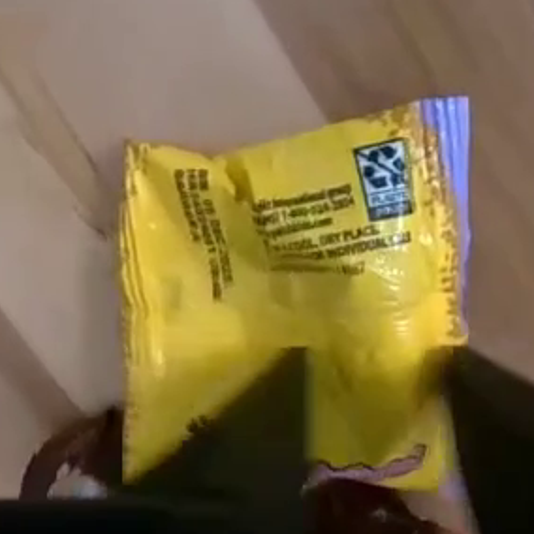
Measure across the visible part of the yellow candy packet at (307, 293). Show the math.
Actual span ≈ 5.9 cm
Edge pixels: (125, 293), (461, 293)
Span in pixels = 461 − 125 = 336 px
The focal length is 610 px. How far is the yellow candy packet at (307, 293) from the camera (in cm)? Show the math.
Distance = focal length × actual span / span in pixels = 610 × 5.9 / 336 = 10.7 cm
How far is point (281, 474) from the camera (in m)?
0.065
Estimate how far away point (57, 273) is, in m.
0.133
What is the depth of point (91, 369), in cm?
14.1
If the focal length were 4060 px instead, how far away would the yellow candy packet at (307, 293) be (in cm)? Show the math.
Distance = focal length × actual span / span in pixels = 4060 × 5.9 / 336 = 71.3 cm
